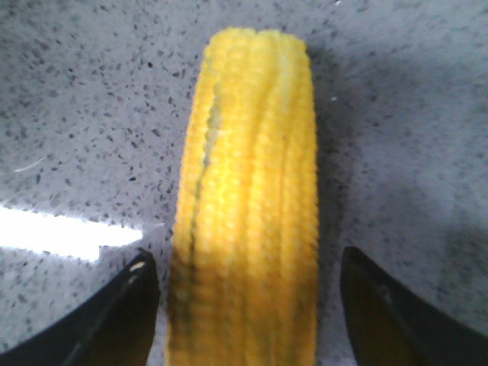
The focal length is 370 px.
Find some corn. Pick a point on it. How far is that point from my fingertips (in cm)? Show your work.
Where the fingertips would meet: pixel (249, 276), depth ~ 11.7 cm
Corn: pixel (242, 300), depth ~ 10.6 cm
Forward = object depth - fingertip depth = 10.6 - 11.7 = -1.1 cm
Right of the fingertips ~ -0.2 cm
Down from the fingertips ~ 0.4 cm
Straight-line distance = sqrt(forward**2 + right**2 + down**2) = sqrt((-1.1)**2 + (-0.2)**2 + 0.4**2) = 1.2 cm
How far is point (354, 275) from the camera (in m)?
0.101
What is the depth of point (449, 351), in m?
0.065
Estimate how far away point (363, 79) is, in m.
0.160
